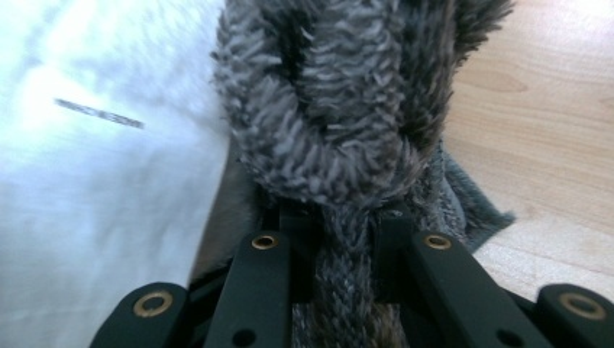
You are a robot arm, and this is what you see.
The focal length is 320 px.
At what distance from the camera does the spot at (254, 244) appear?
Estimated at 72 millimetres.
Any idea how far the spot at (272, 84) is from the spot at (566, 203)?
Just about 132 millimetres.
Measure how much further back the spot at (504, 106) is relative to the spot at (393, 81).
The gap is 79 millimetres.
